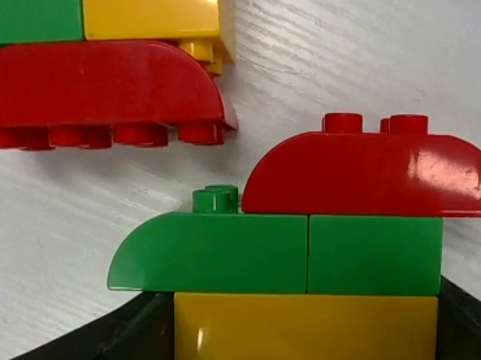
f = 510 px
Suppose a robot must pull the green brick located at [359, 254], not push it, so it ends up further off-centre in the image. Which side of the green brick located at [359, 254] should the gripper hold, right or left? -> Right.
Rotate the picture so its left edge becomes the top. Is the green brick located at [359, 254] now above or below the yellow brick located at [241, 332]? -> Below.
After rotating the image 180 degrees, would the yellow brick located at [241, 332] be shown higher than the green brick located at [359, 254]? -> Yes.
